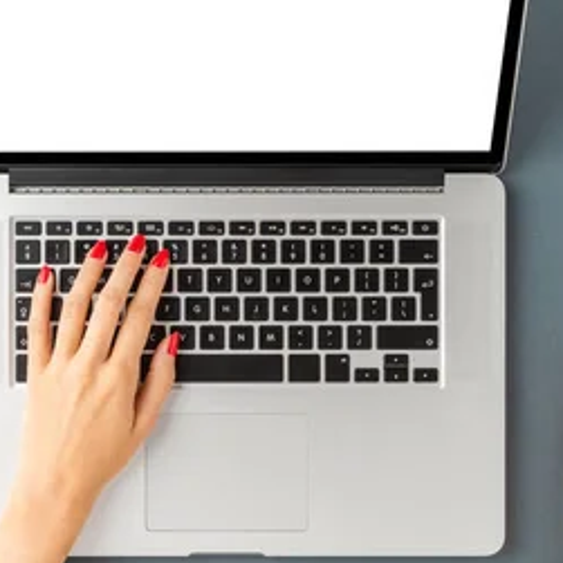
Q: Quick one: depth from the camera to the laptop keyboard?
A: Maybe 1026 millimetres.
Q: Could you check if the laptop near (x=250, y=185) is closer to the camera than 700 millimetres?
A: No.
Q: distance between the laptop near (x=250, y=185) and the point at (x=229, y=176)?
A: It comes to 15 millimetres.
